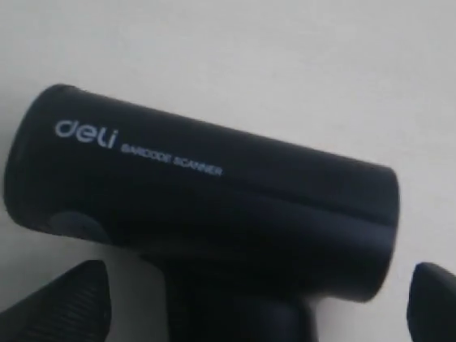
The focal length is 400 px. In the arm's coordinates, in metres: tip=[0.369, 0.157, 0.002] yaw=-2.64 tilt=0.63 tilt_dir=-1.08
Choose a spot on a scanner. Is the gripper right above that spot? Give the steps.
Scanner: pixel (204, 196)
Going straight down, the gripper lands at: (256, 285)
Offset right in the picture ≈ -0.014 m
Offset up in the picture ≈ 0.019 m
Picture right, in the arm's axes = (cos(yaw), sin(yaw)) = (cos(-2.64), sin(-2.64)) = (-0.877, -0.481)
Picture up, in the arm's axes = (-sin(yaw), cos(yaw)) = (0.481, -0.877)
Move = offset right × picture right + offset up × picture up = -0.014 × (-0.877, -0.481) + 0.019 × (0.481, -0.877) = (0.021, -0.010) m
Goal = tip + move = (0.369, 0.157) + (0.021, -0.010) = (0.390, 0.147) m
Length of the move = √(0.021² + (-0.010)²) = 0.023 m
Lined up (within 0.02 m)? 0.023 ≥ 0.02, so no
